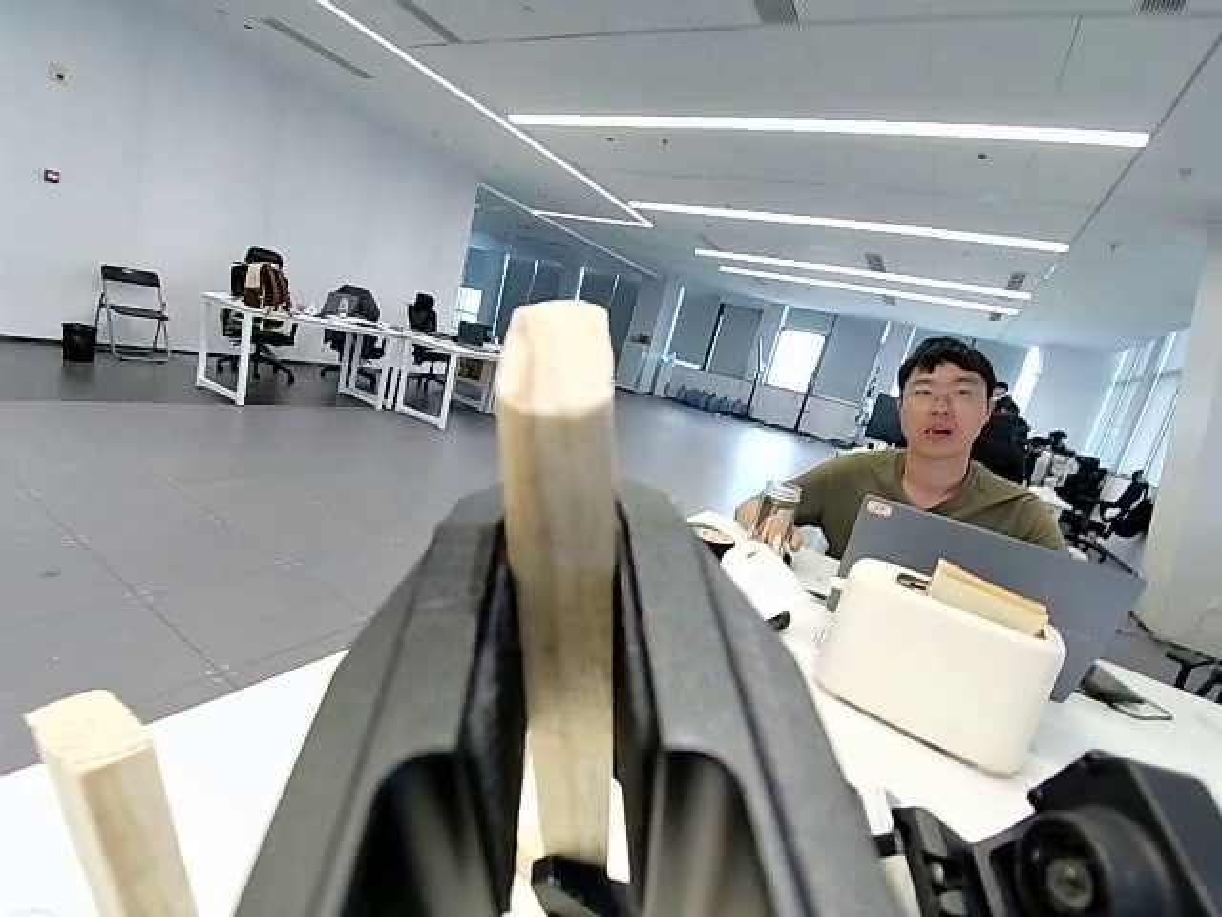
Edge to edge, how wide is the thin wooden stick @ (575, 663)? 12 mm wide.
